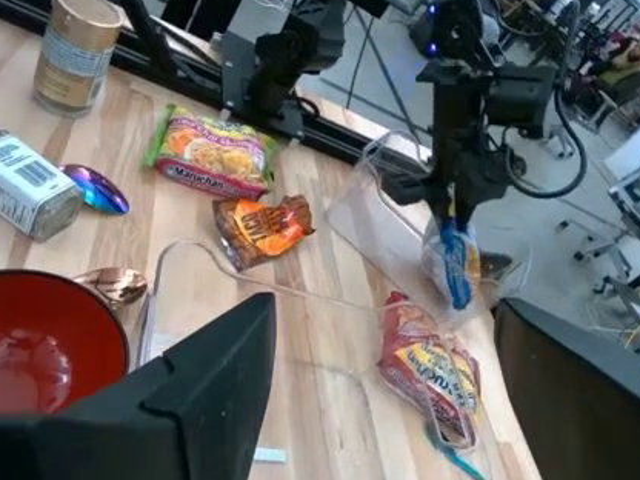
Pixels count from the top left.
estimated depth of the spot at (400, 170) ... 83.8 cm.
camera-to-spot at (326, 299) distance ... 55.6 cm.
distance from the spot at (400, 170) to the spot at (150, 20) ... 43.9 cm.
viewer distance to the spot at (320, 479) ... 40.8 cm.
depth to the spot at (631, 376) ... 6.8 cm.
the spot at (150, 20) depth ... 60.0 cm.
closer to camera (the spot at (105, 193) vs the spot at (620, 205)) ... The spot at (105, 193).
